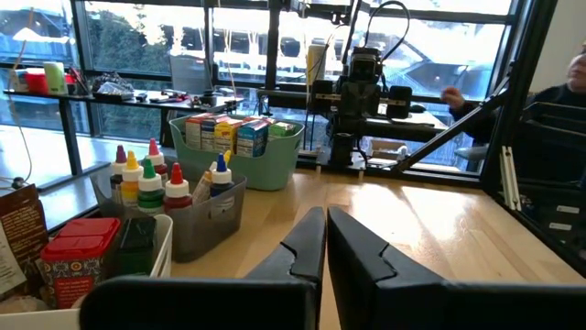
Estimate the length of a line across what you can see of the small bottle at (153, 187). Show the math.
True span: about 2.9 cm
Edges: (138, 186), (162, 188)
Span in the image = sqrt((162 - 138)^2 + (188 - 186)^2) = 24 px
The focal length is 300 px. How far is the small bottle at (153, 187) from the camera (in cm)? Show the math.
Distance = focal length * true span / span in the image = 300 * 2.9 / 24 = 36.2 cm
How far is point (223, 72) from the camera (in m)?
3.15
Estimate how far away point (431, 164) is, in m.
0.81
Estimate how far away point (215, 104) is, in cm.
209.7
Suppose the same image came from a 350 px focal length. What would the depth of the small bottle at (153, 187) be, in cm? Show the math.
Distance = focal length * true span / span in the image = 350 * 2.9 / 24 = 42.3 cm
